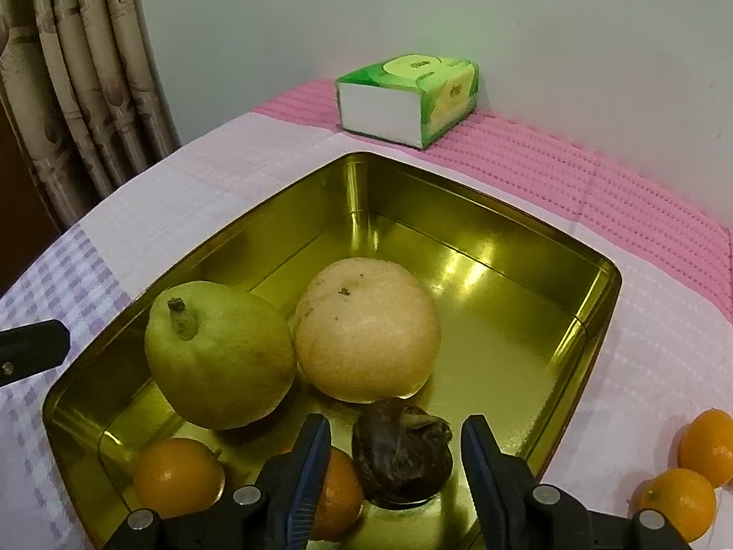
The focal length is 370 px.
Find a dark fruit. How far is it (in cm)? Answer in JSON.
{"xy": [400, 452], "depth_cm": 12.2}
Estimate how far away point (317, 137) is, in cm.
33.1
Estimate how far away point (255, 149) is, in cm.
32.3
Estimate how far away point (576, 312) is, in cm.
19.2
